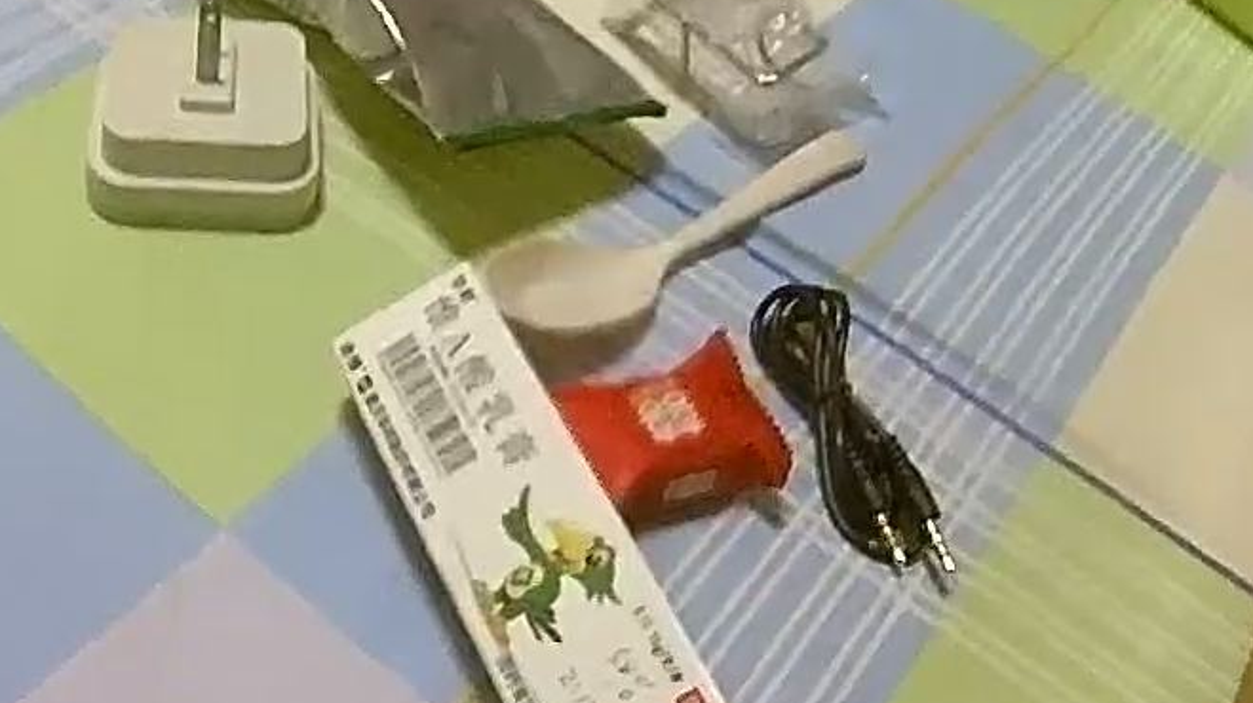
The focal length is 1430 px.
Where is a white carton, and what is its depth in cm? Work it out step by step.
Position in the image: (605, 688)
Opposite edges: (443, 585), (605, 499)
Size in pixels = sqrt((605 - 443)^2 + (585 - 499)^2) = 183 px
Real size: about 3.8 cm
Distance = focal length * real size / size in pixels = 1430 * 3.8 / 183 = 29.7 cm
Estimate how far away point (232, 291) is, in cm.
37.1
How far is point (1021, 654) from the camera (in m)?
0.33
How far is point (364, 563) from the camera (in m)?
0.33
